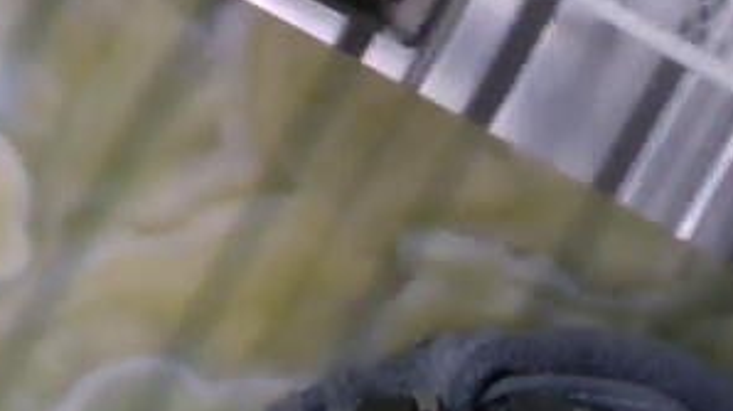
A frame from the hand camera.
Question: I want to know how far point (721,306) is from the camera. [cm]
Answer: Roughly 28.9 cm

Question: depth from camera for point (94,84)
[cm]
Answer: Roughly 31.2 cm

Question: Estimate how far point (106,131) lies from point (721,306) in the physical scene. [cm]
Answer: Roughly 17.2 cm

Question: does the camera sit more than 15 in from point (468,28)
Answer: No

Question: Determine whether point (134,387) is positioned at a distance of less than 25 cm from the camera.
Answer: No

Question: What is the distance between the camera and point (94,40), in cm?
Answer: Roughly 31.1 cm

